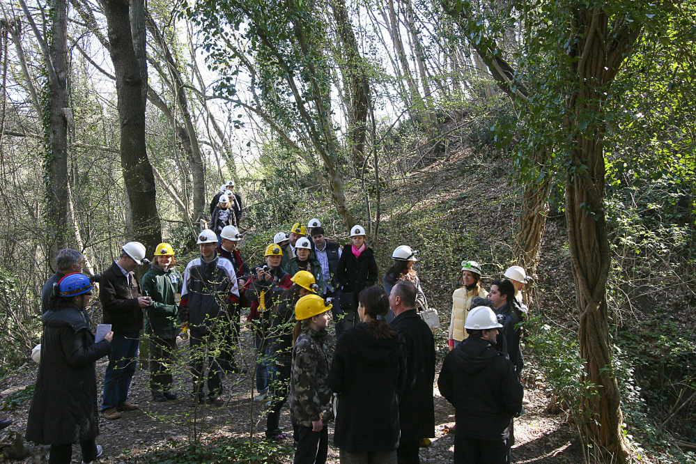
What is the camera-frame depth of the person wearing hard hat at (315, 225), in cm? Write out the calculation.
Edge pixels: (311, 219), (311, 238)
Physical span across the line of sight ≈ 30.9 cm
Apparent span = 238 − 219 = 19 px
Focal length ≈ 460 px
Depth = focal length × physical span / apparent span = 460 × 30.9 / 19 = 748.1 cm
